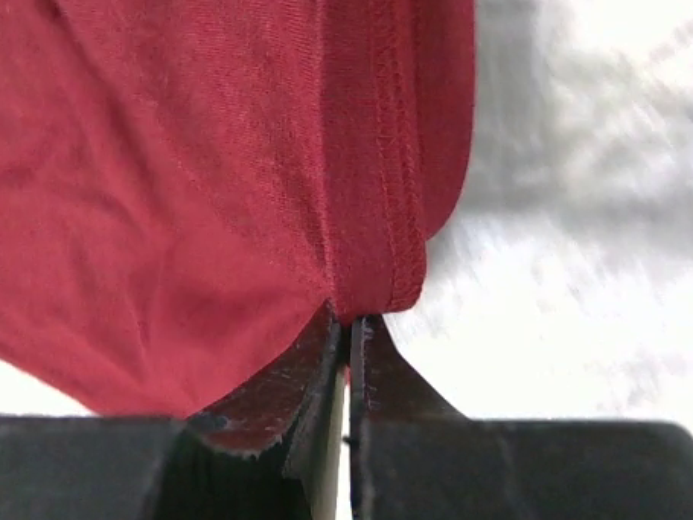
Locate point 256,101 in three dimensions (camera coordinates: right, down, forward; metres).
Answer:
(-0.027, -0.047, 0.179)

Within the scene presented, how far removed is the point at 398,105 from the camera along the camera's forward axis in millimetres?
129

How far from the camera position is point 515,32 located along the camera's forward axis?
0.152m

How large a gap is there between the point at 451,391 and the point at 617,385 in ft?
0.180

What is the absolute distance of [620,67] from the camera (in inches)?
5.73

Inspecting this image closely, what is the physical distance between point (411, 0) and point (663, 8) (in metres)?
0.061

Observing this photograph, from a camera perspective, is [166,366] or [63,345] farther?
[63,345]

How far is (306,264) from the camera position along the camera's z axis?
19.4 cm

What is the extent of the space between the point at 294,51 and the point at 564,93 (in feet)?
0.241

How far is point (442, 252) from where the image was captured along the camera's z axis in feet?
0.616

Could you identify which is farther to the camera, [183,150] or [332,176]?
[183,150]

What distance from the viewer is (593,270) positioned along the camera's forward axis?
171mm

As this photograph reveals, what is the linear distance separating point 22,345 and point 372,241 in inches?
9.14

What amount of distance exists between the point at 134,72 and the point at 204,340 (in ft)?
0.322

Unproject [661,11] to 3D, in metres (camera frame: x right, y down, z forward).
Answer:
(0.075, -0.059, 0.137)

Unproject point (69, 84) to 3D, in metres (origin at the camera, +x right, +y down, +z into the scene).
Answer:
(-0.098, -0.062, 0.213)

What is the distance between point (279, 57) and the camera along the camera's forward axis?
0.550ft

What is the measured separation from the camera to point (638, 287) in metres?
0.168

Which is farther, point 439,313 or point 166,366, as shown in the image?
point 166,366

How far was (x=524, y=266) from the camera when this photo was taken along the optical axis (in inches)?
7.05

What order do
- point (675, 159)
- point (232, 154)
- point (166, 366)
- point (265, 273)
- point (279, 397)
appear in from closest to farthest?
point (279, 397), point (675, 159), point (232, 154), point (265, 273), point (166, 366)

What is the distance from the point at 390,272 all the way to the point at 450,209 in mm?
41

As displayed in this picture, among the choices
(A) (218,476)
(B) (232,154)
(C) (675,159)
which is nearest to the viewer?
(A) (218,476)
